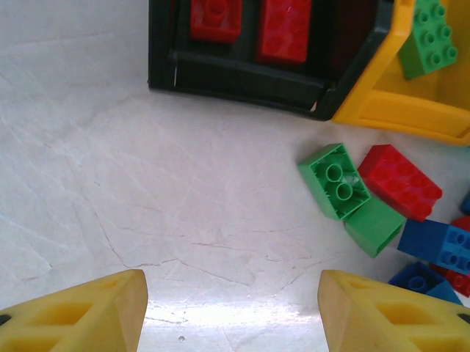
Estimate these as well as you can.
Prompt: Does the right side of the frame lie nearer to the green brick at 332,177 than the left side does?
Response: yes

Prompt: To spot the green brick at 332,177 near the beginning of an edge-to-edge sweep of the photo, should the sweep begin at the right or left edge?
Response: right

